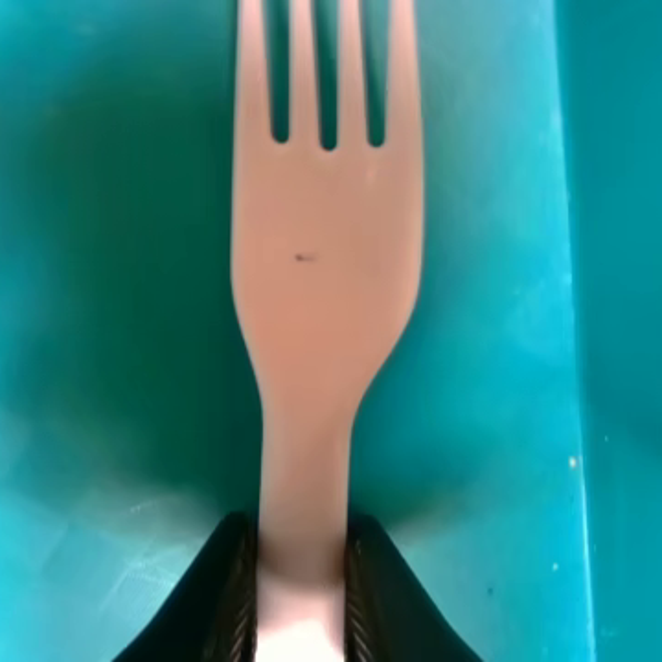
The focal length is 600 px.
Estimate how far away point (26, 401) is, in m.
0.091
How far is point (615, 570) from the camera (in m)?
0.096
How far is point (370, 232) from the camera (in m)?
0.081
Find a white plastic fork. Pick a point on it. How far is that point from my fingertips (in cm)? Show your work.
Where the fingertips would meet: at (296, 547), depth ≈ 9.5 cm
White plastic fork: at (326, 251), depth ≈ 8.2 cm
Forward = object depth - fingertip depth = 8.2 - 9.5 = -1.3 cm
Right of the fingertips ≈ 0.4 cm
Down from the fingertips ≈ -4.5 cm
Straight-line distance = √(forward² + right² + down²) = √((-1.3)² + 0.4² + (-4.5)²) = 4.7 cm
